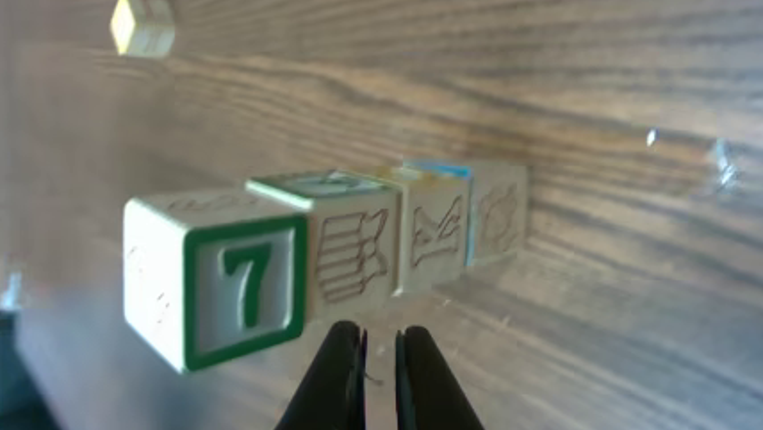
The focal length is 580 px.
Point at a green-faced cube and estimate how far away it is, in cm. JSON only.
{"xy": [214, 243], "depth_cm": 11.4}
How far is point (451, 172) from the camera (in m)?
0.175
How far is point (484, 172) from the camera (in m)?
0.178
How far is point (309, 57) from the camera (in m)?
0.282
